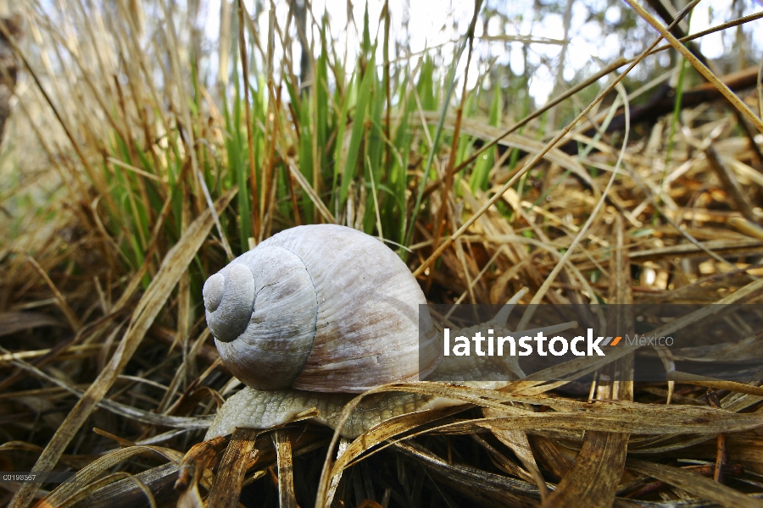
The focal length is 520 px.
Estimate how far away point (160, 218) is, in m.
0.126
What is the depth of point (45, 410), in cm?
12.1
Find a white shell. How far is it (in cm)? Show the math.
Position in the image: (319, 312)
Edge pixels: (205, 302), (431, 324)
Apparent span = sqrt((431 - 205)**2 + (324 - 302)**2) = 227 px
Real span ~ 4.0 cm
Depth = focal length * real span / apparent span = 520 * 4.0 / 227 = 9.2 cm
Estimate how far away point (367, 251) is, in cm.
9.4
